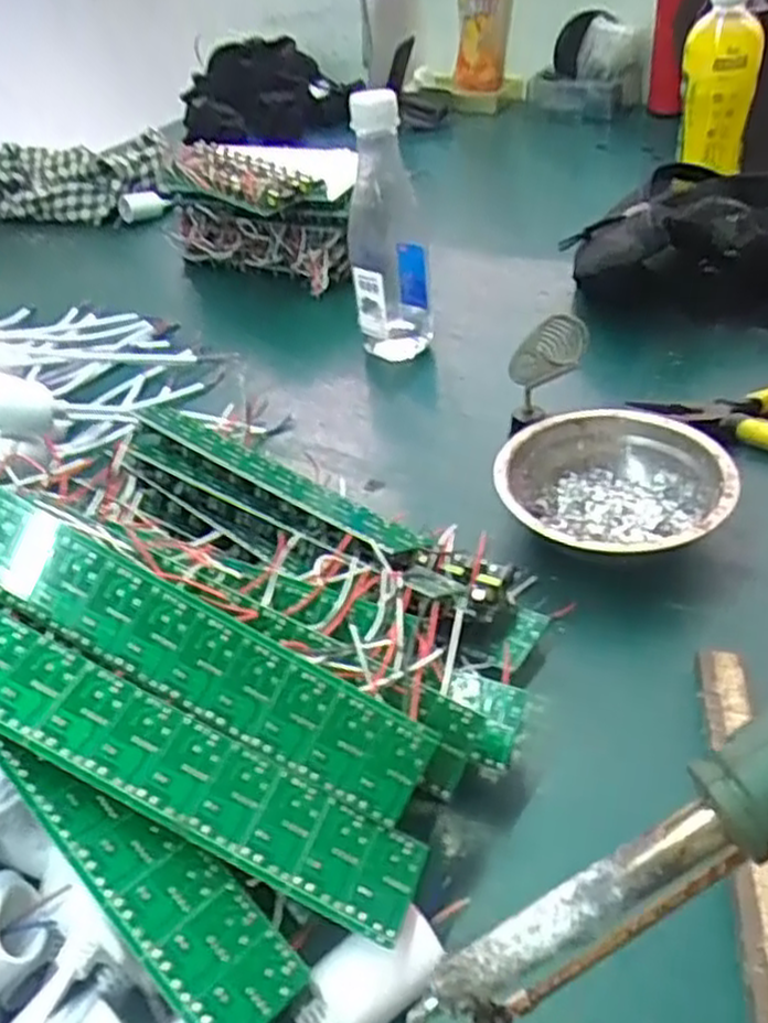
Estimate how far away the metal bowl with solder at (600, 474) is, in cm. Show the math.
Endpoints: (493, 482), (740, 482)
True size: about 14.4 cm
Apparent size = 740 - 493 = 247 px
Focal length: about 820 px
Depth = focal length * true size / apparent size = 820 * 14.4 / 247 = 47.8 cm
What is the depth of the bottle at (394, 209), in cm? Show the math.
Endpoints: (373, 88), (401, 362)
True size: about 21.6 cm
Apparent size = sqrt((401 - 373)^2 + (362 - 88)^2) = 275 px
Depth = focal length * true size / apparent size = 820 * 21.6 / 275 = 64.4 cm
